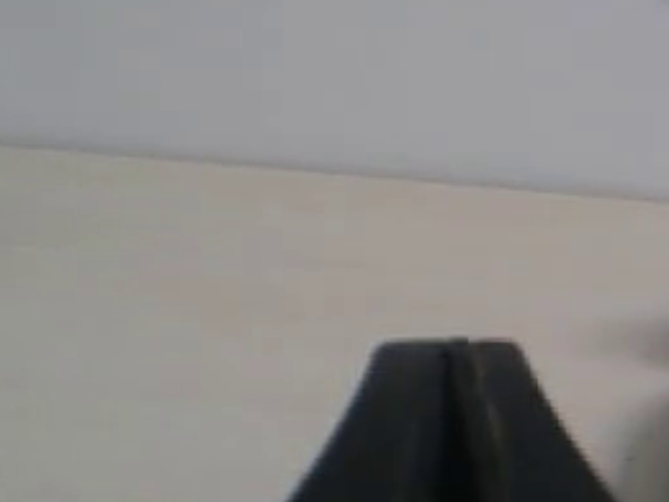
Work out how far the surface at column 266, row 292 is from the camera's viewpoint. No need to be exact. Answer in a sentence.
In camera coordinates, the surface at column 266, row 292 has a depth of 59 cm.

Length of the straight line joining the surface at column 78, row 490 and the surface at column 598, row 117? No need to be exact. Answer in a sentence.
The straight-line distance between the surface at column 78, row 490 and the surface at column 598, row 117 is 36 cm.

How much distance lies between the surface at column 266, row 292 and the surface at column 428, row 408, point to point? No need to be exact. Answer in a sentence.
The real-world distance between the surface at column 266, row 292 and the surface at column 428, row 408 is approximately 49 cm.

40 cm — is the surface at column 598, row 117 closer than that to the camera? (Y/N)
N.

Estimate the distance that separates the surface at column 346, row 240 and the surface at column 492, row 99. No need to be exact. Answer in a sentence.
The surface at column 346, row 240 and the surface at column 492, row 99 are 12 cm apart.

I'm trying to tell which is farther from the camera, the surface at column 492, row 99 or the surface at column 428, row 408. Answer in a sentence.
Comparing the surface at column 428, row 408 and the surface at column 492, row 99, the more distant object is the surface at column 492, row 99.

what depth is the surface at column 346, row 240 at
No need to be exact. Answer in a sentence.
From the lens, the surface at column 346, row 240 is about 64 cm away.

